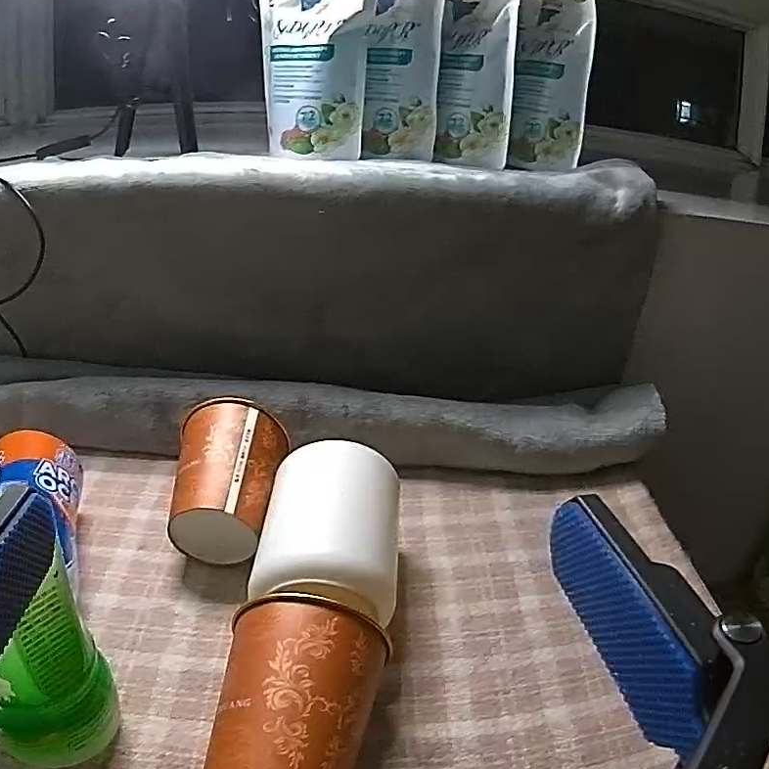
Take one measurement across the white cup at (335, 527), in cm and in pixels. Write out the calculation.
Real size ≈ 6.6 cm
Opposite edges: (267, 513), (397, 540)
Apparent size = √((397 − 267)² + (540 − 513)²) = 133 px
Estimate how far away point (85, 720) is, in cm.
19.9
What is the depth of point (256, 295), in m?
0.433
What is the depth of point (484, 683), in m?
0.250
